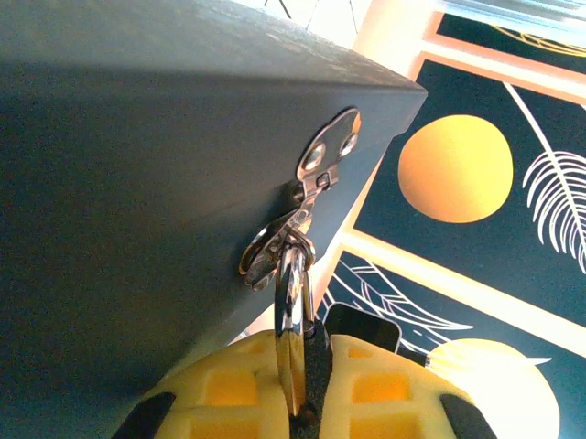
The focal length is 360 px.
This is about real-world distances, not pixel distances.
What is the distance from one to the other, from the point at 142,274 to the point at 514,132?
65.3 cm

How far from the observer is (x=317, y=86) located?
6.5 cm

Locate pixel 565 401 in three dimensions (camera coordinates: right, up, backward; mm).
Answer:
(426, -279, -558)

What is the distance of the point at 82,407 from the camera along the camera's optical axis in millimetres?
60

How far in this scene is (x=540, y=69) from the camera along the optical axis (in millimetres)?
555

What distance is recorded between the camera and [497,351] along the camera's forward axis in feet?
1.91

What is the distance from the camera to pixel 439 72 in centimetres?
59.1

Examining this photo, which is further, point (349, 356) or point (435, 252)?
point (435, 252)

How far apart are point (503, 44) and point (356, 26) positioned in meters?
0.24

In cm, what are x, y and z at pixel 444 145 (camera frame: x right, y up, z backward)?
(25.2, 12.5, -59.4)

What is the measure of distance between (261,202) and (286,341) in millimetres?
28

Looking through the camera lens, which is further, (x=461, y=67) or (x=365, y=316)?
(x=461, y=67)

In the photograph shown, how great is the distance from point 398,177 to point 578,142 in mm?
268

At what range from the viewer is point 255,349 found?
80mm

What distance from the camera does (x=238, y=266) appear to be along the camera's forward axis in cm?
8.1

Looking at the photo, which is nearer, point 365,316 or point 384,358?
point 384,358

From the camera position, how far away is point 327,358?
0.251 ft

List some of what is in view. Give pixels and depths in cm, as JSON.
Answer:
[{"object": "dark box", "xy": [137, 183], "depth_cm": 4.3}, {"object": "padlock", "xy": [291, 285], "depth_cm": 7.5}]
